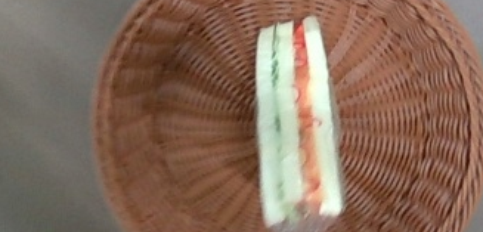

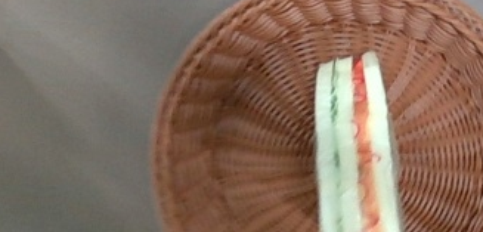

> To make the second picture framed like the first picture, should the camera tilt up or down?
Down
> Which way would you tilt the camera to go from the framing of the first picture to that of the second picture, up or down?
Up
